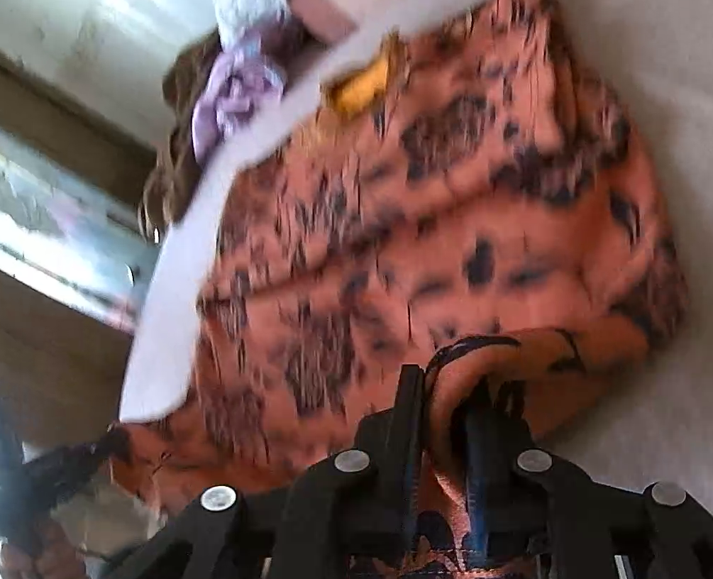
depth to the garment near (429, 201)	26.4 centimeters
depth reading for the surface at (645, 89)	18.7 centimeters
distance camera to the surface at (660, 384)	13.7 centimeters
